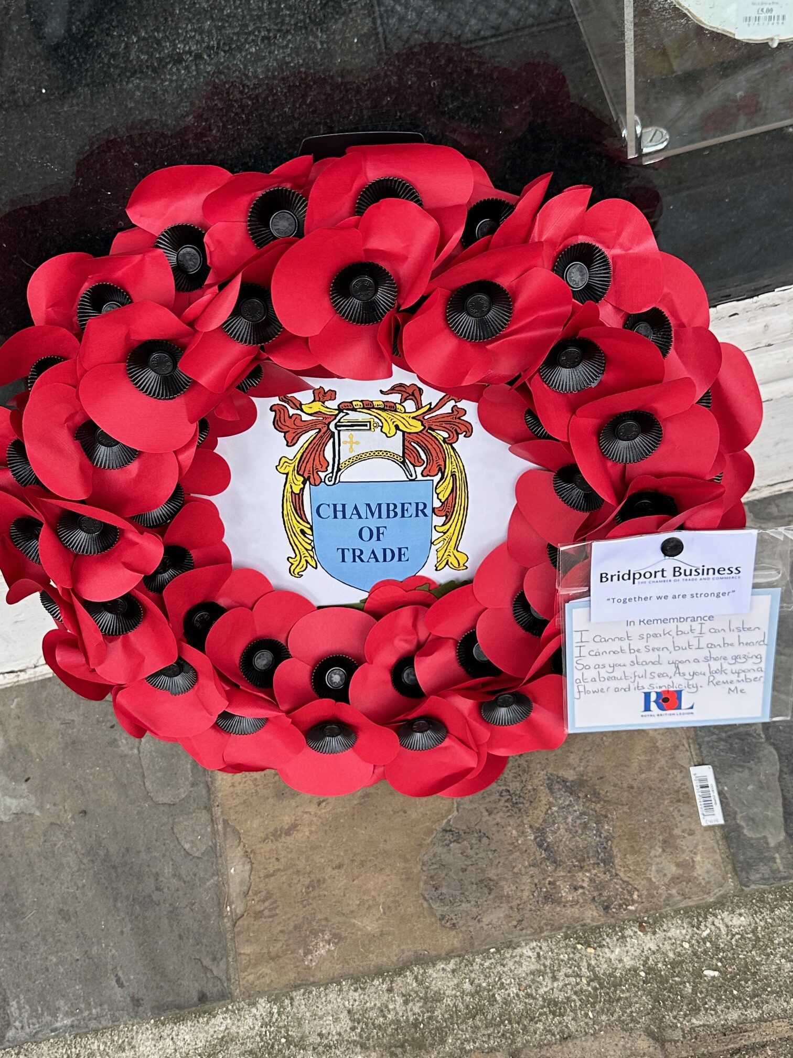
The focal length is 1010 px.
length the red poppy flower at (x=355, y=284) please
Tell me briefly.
The actual length of the red poppy flower at (x=355, y=284) is close to 88 millimeters.
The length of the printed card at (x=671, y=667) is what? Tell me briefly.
A ruler laid along the printed card at (x=671, y=667) would read about 115 millimeters.
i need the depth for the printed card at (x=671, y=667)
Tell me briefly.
In this image, the depth of the printed card at (x=671, y=667) is roughly 562 millimeters.
